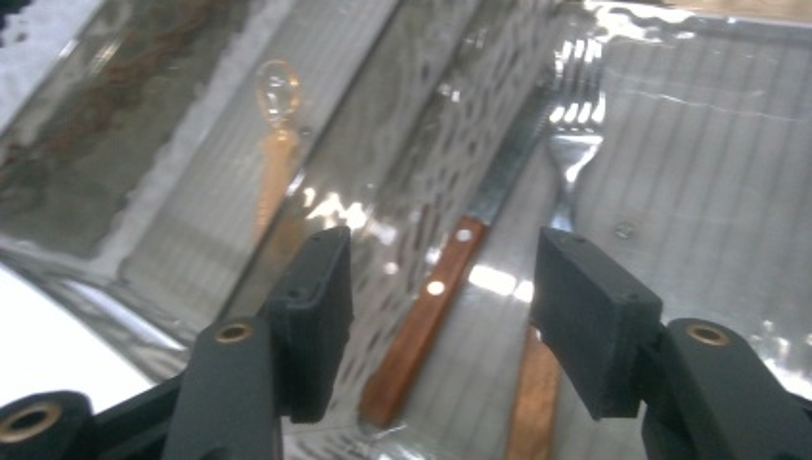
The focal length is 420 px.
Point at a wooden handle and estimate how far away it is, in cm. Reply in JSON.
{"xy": [389, 382], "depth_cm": 17.6}
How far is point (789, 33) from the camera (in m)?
0.196
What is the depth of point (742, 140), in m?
0.183
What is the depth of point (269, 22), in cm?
29.7
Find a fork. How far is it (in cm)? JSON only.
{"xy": [579, 106], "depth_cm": 21.1}
